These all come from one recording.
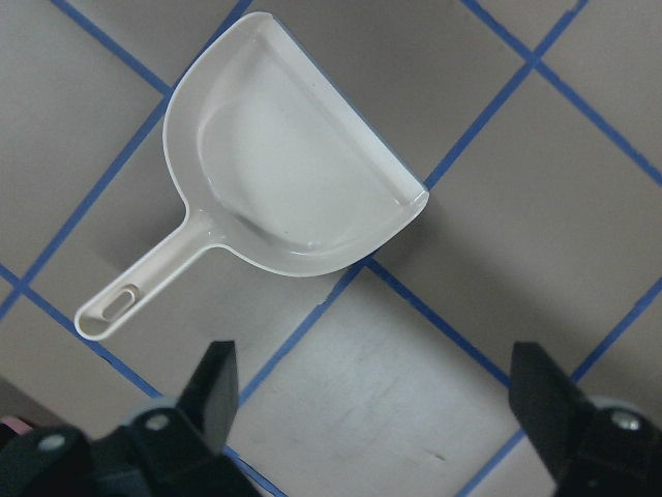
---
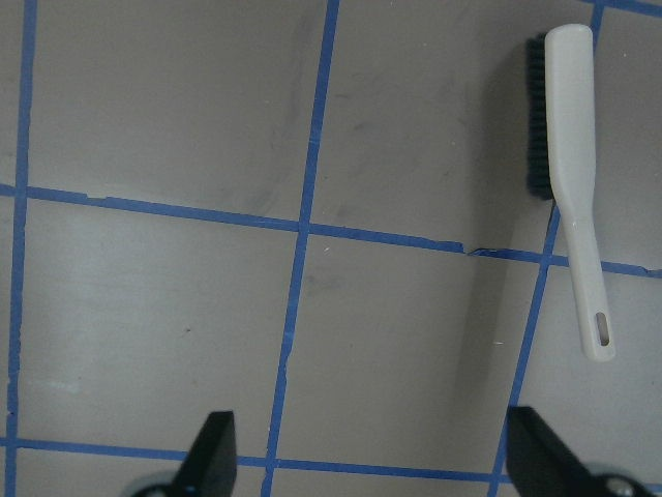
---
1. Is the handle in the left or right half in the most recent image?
Right.
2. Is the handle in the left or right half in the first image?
Left.
